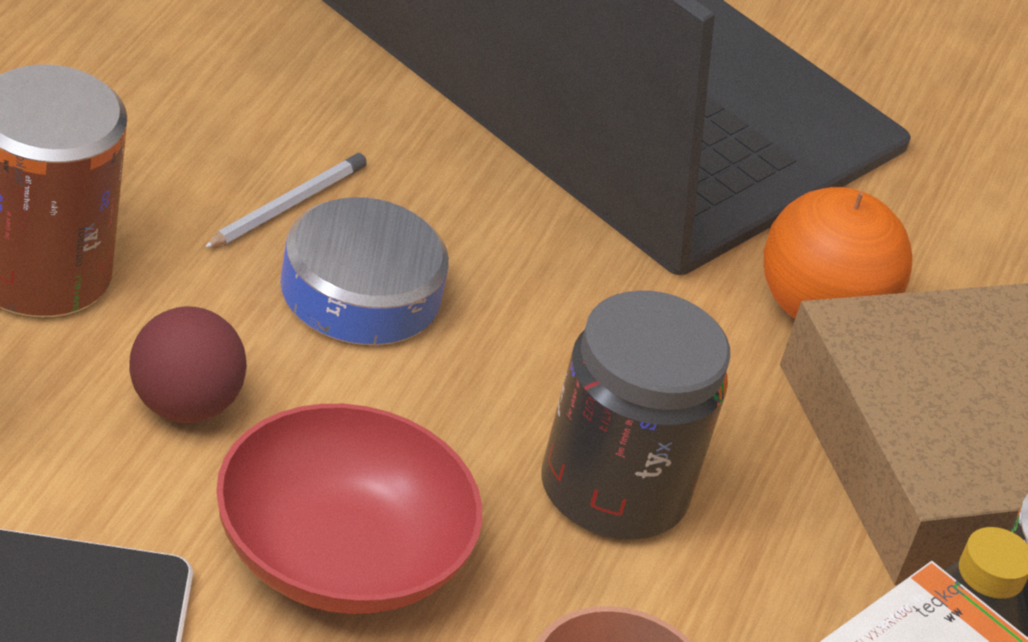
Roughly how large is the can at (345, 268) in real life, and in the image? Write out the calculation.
True size ≈ 8.3 cm
Endpoints: (284, 258), (444, 284)
Size in pixels = √((444 - 284)² + (284 - 258)²) = 162 px
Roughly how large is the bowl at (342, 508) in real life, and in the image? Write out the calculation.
True size ≈ 12.3 cm
Endpoints: (218, 508), (482, 508)
Size in pixels = 482 - 218 = 264 px
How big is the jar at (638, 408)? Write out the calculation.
True size ≈ 12.1 cm
Endpoints: (602, 535), (671, 295)
Size in pixels = √((671 - 602)² + (535 - 295)²) = 250 px
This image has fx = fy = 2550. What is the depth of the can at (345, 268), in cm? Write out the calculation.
Distance = focal length · true size / size in pixels = 2550 · 8.3 / 162 = 130.6 cm
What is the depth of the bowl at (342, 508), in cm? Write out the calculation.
Distance = focal length · true size / size in pixels = 2550 · 12.3 / 264 = 118.8 cm
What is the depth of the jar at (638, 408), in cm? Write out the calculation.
Distance = focal length · true size / size in pixels = 2550 · 12.1 / 250 = 123.4 cm
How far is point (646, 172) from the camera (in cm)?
135.7
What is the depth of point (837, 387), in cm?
129.6
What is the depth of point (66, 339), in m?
1.278
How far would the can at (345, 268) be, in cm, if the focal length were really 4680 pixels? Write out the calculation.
Distance = focal length · true size / size in pixels = 4680 · 8.3 / 162 = 239.8 cm
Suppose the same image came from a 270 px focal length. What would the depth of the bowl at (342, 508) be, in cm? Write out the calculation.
Distance = focal length · true size / size in pixels = 270 · 12.3 / 264 = 12.6 cm
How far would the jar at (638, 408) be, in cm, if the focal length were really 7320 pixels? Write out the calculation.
Distance = focal length · true size / size in pixels = 7320 · 12.1 / 250 = 354.3 cm
